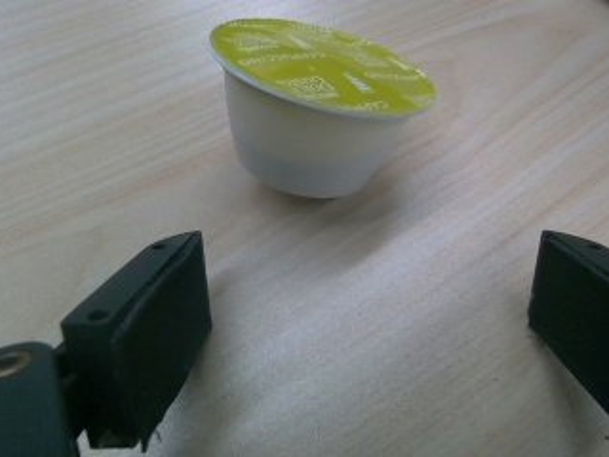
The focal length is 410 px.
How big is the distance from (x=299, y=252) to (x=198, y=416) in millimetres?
46

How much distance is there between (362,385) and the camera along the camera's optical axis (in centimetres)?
9.5

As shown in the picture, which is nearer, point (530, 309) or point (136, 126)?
point (530, 309)

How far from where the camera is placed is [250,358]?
0.099 metres

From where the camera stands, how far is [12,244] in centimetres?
11.8

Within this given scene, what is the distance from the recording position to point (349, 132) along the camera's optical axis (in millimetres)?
87

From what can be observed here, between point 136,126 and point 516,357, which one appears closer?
point 516,357

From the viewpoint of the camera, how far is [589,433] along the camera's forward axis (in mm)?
87

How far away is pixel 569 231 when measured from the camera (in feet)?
0.362

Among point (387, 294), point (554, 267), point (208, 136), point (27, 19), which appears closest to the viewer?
point (554, 267)

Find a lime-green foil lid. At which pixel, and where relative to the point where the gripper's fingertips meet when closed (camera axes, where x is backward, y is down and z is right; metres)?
(324, 65), offset (0.021, -0.044, -0.012)

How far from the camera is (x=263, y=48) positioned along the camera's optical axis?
0.301ft

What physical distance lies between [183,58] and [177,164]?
4.8 cm

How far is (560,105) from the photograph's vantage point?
0.132 m

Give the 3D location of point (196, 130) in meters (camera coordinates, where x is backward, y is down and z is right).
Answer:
(-0.134, -0.031, -0.034)

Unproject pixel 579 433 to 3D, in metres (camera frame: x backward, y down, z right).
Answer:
(-0.087, 0.045, 0.061)

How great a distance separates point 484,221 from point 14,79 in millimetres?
163

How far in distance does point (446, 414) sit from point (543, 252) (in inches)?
1.64
